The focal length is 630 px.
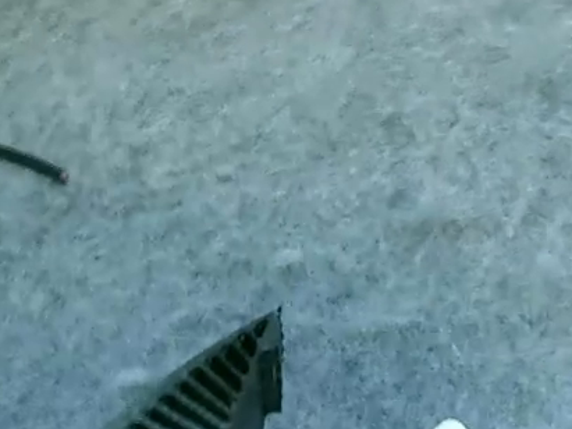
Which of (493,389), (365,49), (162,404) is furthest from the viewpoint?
(365,49)

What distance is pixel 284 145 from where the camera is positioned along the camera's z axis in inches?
8.94

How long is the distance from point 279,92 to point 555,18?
103 mm

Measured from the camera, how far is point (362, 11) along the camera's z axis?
24.3 cm

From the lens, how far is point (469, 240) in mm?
198

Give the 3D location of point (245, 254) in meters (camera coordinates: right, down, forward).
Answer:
(-0.014, 0.013, 0.212)

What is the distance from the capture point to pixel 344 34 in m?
0.241

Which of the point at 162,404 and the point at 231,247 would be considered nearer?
the point at 162,404

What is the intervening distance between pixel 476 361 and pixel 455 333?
0.033 feet

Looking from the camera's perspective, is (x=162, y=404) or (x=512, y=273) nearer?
(x=162, y=404)

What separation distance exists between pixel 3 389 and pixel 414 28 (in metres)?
0.190

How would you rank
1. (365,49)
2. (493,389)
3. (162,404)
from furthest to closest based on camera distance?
(365,49) > (493,389) > (162,404)

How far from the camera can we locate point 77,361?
0.676ft

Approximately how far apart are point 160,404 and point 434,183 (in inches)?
5.29

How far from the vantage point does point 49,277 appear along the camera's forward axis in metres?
0.221

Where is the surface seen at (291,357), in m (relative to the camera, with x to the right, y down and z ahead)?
(0.002, 0.044, 0.193)

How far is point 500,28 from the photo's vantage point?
0.748 feet

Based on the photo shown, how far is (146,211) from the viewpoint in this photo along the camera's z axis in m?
0.226

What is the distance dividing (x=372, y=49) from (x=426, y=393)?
126 mm

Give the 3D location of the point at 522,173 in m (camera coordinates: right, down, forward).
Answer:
(0.077, -0.013, 0.204)

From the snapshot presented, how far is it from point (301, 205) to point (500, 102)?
77mm

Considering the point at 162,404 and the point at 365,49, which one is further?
the point at 365,49

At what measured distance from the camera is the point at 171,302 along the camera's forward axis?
0.209 m
